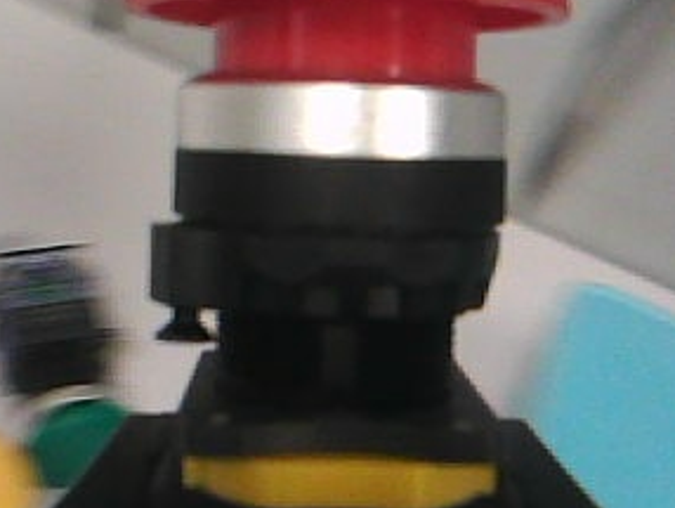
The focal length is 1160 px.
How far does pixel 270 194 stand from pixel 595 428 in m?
0.317

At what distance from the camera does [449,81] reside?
0.097m

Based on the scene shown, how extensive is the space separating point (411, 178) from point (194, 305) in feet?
0.069

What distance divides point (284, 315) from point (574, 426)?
31.4cm

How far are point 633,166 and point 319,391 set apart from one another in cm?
39.4

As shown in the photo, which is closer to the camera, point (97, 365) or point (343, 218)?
point (343, 218)

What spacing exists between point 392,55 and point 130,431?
44mm

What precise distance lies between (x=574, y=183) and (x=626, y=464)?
135 mm

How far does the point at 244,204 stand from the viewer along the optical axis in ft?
0.308

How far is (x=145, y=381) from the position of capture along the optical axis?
41.2 cm

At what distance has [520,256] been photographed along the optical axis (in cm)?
50.4

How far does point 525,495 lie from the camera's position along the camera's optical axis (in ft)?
0.321

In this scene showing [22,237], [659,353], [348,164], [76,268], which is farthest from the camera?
[22,237]

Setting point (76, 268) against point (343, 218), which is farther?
point (76, 268)

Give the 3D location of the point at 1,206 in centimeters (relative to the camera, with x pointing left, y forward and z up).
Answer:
(12.8, 44.1, 1.8)

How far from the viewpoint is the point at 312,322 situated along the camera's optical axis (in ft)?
0.308

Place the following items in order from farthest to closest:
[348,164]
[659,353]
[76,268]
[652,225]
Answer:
1. [652,225]
2. [76,268]
3. [659,353]
4. [348,164]

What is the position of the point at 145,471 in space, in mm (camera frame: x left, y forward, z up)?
(17, 101, -19)

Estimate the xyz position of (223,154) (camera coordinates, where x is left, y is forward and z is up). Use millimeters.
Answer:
(9, 95, 8)

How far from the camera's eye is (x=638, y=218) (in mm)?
489

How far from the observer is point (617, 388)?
0.375 meters

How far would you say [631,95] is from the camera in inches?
17.52

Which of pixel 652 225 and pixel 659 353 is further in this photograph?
pixel 652 225
